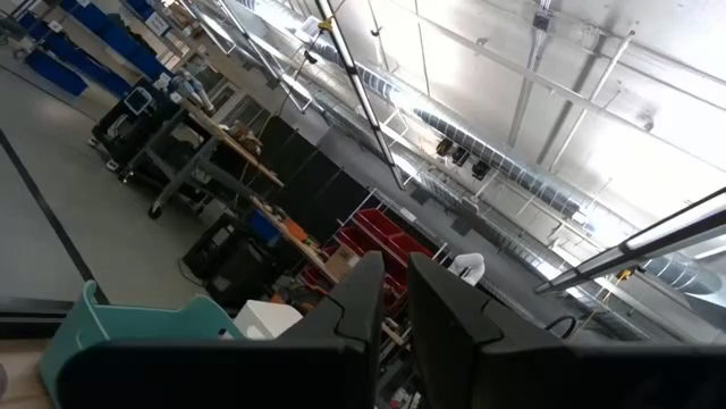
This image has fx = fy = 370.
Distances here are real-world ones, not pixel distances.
Prompt: How far is point (421, 53) to point (229, 373)? Roughly is fine.
Response: About 13ft

Prompt: Quick check: how far is point (153, 47) from point (19, 172)? Roughly is fine.
Response: About 8ft

Prompt: Which is at less depth: point (229, 373) or point (19, 172)?
Response: Point (229, 373)

Prompt: How far off is point (153, 47) from whoever took this picture? Roughly is fine.
Response: About 14ft

Prompt: Which would the camera see as farther away: point (168, 91) or point (275, 145)?
Response: Point (275, 145)

Prompt: camera to point (421, 53) distance pls
Roughly is fine.
Response: About 12ft

